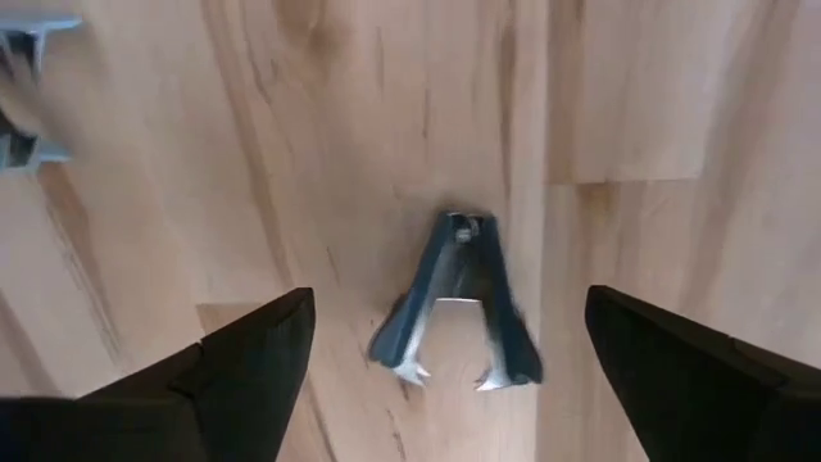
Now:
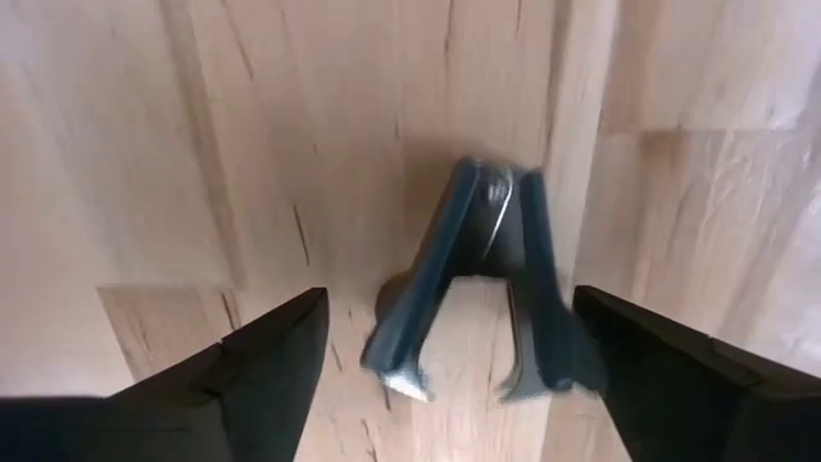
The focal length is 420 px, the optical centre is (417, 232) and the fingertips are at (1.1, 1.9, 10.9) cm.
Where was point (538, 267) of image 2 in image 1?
[498, 289]
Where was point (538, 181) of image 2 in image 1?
[493, 224]
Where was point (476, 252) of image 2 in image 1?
[453, 279]
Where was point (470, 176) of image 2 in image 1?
[445, 223]
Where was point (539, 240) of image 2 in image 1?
[498, 268]
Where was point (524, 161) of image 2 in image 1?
[492, 211]
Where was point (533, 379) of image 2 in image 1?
[500, 374]
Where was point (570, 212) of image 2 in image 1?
[531, 247]
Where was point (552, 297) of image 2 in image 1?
[510, 313]
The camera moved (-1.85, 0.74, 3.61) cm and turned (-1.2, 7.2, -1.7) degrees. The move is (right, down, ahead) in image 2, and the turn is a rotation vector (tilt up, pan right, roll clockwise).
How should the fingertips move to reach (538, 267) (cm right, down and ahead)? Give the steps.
Same point in image 1: (498, 289)
Lens distortion: small
With the camera's turn undone = (498, 289) rotated by (1.2, -7.2, 1.7) degrees = (443, 281)
Parallax in x = 443 - 538 = -95 px
Pixels from centre = 443 - 417 = 26 px
Depth = (focal length * move right - pixels from centre * move ahead) / parallax = (420 * (-1.85) - 26 * 3.61) / (-95) = (-777 - 93.86) / (-95) = -870.86 / (-95) = 9.2 cm
Right of the camera = (x - centre x) * depth / focal length = (538 - 417) * 9.2 / 420 = 2.7 cm
Down from the camera = (y - centre y) * depth / focal length = (267 - 232) * 9.2 / 420 = 0.8 cm
From the fingertips = (right, down, depth) - fingertips = (2.7, 0.8, 9.2) - (1.1, 1.9, 10.9) = (1.6, -1.1, -1.7) cm
Between the fingers? maybe
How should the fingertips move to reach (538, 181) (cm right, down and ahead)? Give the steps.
Same point in image 1: (493, 224)
Lens distortion: small
With the camera's turn undone = (493, 224) rotated by (1.2, -7.2, 1.7) degrees = (440, 217)
Parallax in x = 440 - 538 = -98 px
Pixels from centre = 440 - 417 = 23 px
Depth = (focal length * move right - pixels from centre * move ahead) / parallax = (420 * (-1.85) - 23 * 3.61) / (-98) = (-777 - 83.03) / (-98) = -860.03 / (-98) = 8.8 cm
Right of the camera = (x - centre x) * depth / focal length = (538 - 417) * 8.8 / 420 = 2.5 cm
Down from the camera = (y - centre y) * depth / focal length = (181 - 232) * 8.8 / 420 = -1.1 cm
From the fingertips = (right, down, depth) - fingertips = (2.5, -1.1, 8.8) - (1.1, 1.9, 10.9) = (1.4, -3.0, -2.1) cm
Between the fingers? no
